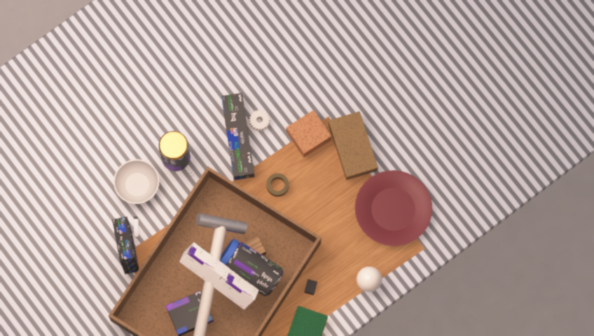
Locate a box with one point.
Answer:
(185,313)

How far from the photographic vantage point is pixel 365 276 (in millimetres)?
4979

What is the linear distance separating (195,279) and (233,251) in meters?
0.149

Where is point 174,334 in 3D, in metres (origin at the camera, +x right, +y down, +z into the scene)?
(-0.273, 0.369, 5.001)

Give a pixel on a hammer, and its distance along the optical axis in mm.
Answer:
[216,253], 4925 mm

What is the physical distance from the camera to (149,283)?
5.026 metres

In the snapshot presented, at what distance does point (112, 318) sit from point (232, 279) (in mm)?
277

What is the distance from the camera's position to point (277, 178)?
5.076m

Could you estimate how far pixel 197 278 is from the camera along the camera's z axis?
197.99 inches

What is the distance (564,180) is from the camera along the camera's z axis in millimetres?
5967

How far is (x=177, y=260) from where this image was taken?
5.038 metres

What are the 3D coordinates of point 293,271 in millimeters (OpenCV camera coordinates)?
(-7, 232, 5034)

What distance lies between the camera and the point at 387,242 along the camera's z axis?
5.038 metres

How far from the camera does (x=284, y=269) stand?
503.5 cm

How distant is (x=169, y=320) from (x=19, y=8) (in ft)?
4.556

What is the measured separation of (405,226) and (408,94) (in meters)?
0.309
